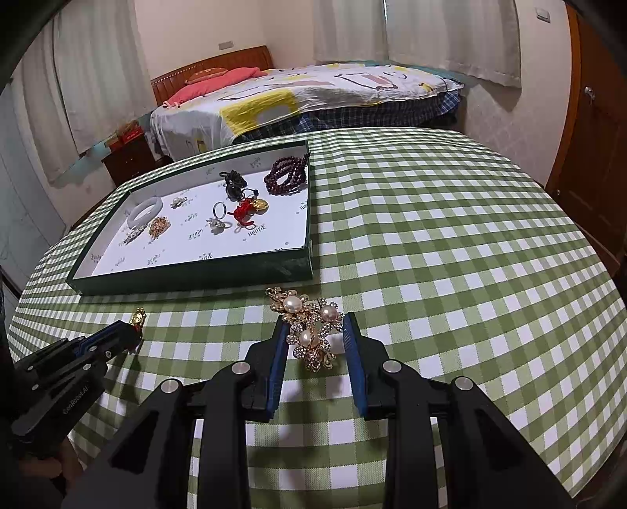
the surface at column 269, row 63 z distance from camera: 2080 millimeters
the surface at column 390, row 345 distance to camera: 143 millimeters
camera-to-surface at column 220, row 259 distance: 163 millimeters
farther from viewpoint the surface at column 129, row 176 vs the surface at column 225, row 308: the surface at column 129, row 176
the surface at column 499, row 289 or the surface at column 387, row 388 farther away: the surface at column 499, row 289
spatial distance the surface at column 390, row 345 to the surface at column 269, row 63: 3147 millimeters
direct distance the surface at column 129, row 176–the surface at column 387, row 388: 2457 millimeters
